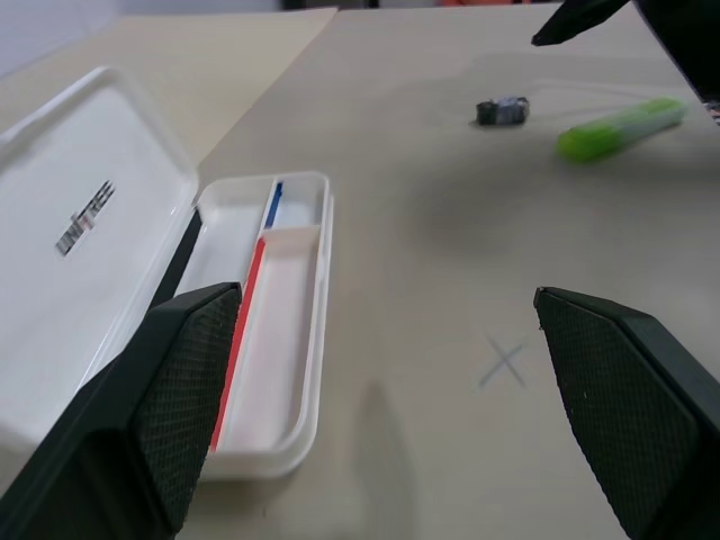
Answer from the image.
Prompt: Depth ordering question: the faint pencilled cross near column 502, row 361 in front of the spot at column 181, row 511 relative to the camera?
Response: no

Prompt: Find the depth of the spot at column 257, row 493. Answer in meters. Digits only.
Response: 0.170

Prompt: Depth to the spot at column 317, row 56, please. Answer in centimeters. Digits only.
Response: 51.8

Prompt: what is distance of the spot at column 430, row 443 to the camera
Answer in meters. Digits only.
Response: 0.178

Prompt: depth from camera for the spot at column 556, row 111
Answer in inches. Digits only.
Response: 14.7

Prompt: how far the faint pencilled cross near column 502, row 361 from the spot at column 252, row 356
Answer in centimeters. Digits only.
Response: 11.6

